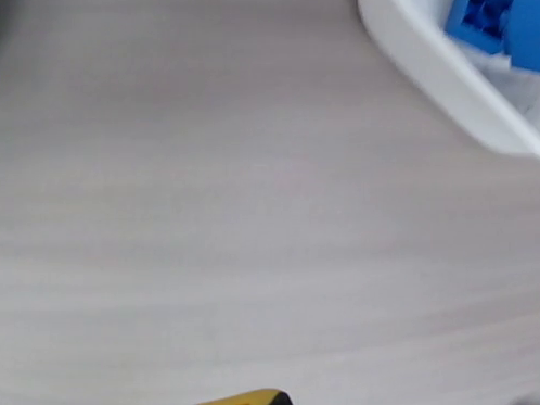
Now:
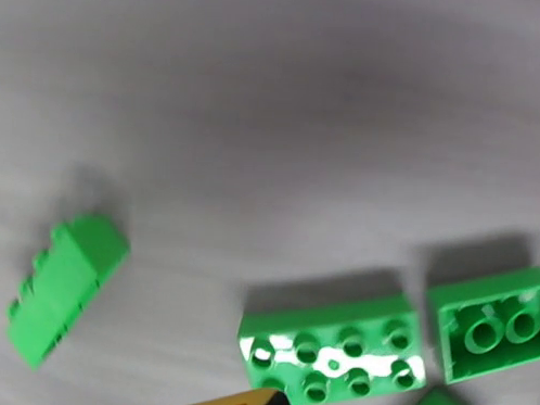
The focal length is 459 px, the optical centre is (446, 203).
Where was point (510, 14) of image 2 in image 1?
[212, 288]
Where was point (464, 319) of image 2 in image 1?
out of view
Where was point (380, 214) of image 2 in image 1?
out of view
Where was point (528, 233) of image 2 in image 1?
out of view
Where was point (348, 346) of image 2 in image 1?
out of view
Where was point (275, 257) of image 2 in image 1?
out of view
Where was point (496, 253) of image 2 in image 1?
out of view
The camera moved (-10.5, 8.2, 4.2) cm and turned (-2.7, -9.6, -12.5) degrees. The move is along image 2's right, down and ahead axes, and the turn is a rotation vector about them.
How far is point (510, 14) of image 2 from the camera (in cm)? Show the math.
In image 1: (212, 288)
Lens distortion: too large to triangulate
Estimated depth ~ 16.3 cm
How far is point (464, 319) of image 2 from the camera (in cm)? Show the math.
In image 1: out of view, so can't triangulate
Estimated depth ~ 15.8 cm
